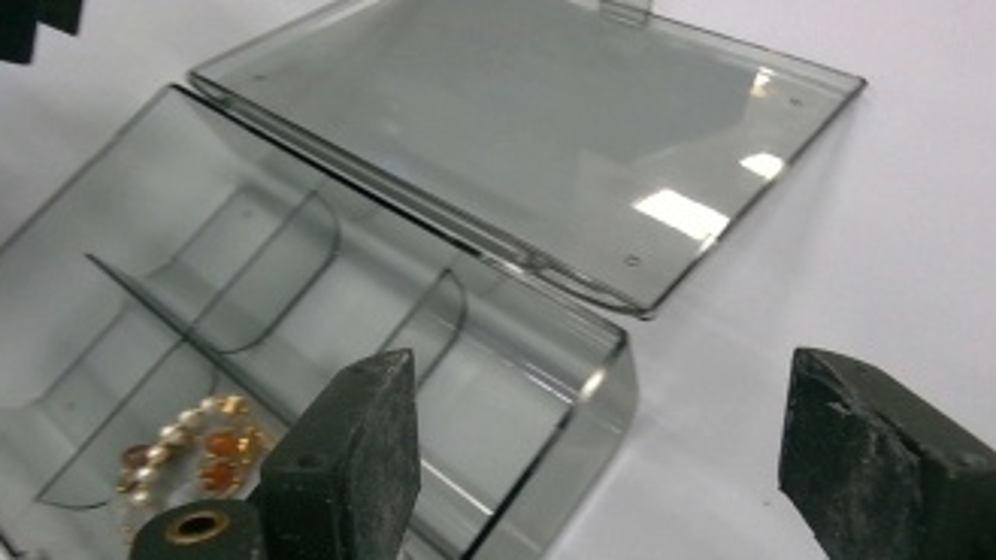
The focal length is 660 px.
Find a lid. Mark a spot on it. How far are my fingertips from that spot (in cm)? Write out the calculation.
Where the fingertips would meet: at (601, 401), depth ~ 11.2 cm
Lid: at (576, 128), depth ~ 22.5 cm
Ahead = object depth - fingertip depth = 22.5 - 11.2 = 11.3 cm
Right of the fingertips ~ 0.0 cm
Down from the fingertips ~ -8.7 cm
Straight-line distance = sqrt(ahead**2 + right**2 + down**2) = sqrt(11.3**2 + 0.0**2 + (-8.7)**2) = 14.3 cm
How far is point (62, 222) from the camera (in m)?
0.205
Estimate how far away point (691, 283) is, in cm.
19.2
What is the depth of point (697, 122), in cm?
21.4
